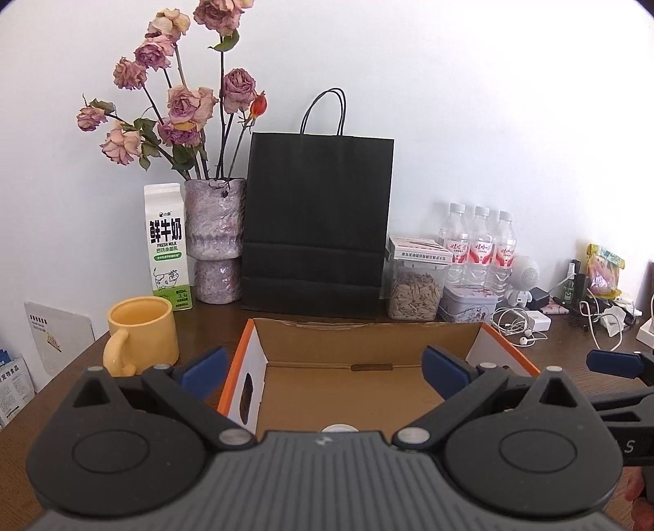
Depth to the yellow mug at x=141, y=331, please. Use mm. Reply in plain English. 316 millimetres.
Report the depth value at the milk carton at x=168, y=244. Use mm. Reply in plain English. It's roughly 485 millimetres from the lens.
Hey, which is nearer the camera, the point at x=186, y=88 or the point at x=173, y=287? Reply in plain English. That would be the point at x=186, y=88.
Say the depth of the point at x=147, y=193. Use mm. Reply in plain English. I'd estimate 461 millimetres.
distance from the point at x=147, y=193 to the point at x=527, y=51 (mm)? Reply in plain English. I'd say 926 millimetres.
